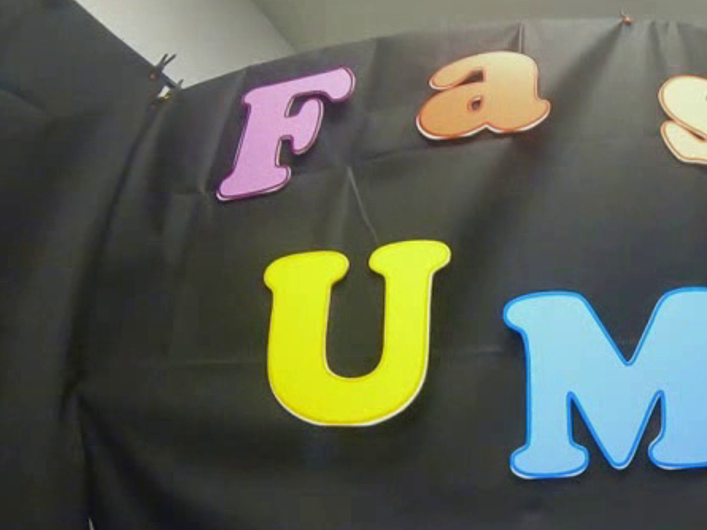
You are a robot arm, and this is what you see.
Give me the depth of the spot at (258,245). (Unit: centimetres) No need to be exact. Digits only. 91
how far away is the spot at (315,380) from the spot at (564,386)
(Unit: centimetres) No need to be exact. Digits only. 38
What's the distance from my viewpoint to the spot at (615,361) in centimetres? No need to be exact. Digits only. 63
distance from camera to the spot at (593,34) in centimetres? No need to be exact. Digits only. 87
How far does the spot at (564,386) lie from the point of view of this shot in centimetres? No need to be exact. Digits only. 65
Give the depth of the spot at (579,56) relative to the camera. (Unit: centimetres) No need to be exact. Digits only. 85
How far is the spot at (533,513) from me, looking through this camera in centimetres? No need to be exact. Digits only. 60
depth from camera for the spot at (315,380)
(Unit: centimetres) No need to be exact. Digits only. 78
